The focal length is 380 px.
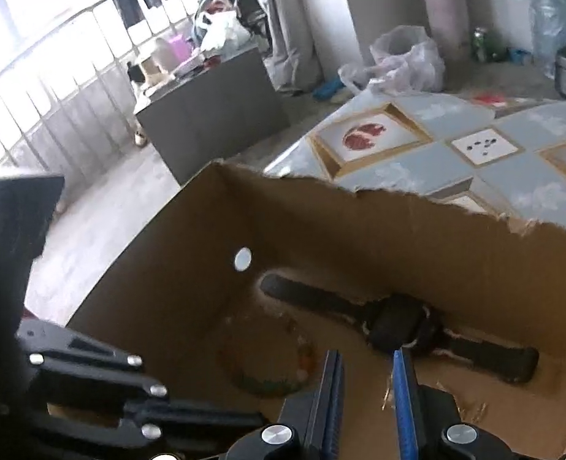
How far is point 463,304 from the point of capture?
0.707 ft

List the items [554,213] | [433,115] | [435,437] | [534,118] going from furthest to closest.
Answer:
[433,115], [534,118], [554,213], [435,437]

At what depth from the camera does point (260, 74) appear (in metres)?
1.355

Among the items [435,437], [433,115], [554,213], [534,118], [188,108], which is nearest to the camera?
[435,437]

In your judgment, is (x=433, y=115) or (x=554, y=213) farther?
(x=433, y=115)

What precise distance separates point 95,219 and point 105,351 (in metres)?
1.804

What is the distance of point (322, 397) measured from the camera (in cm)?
8.7

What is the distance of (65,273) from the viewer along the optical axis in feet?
4.993

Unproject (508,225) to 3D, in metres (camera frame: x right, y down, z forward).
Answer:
(0.107, -0.004, 0.159)

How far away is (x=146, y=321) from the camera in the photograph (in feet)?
0.930

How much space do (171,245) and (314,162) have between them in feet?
0.728

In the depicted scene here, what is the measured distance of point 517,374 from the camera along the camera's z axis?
182 millimetres

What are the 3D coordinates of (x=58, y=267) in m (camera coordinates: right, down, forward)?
(-1.107, 0.142, 1.600)

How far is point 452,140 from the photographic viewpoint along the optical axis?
15.44 inches

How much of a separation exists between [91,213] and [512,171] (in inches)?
77.01

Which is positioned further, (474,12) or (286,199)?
(474,12)

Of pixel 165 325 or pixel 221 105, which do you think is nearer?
pixel 165 325

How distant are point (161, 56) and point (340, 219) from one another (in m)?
1.509

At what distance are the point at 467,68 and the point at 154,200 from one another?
1462 millimetres

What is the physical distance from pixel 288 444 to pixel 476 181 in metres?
0.339

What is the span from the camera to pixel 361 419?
8.64 inches

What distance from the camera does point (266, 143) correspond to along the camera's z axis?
4.886 feet

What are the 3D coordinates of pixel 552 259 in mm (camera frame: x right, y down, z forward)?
(129, 12, 149)
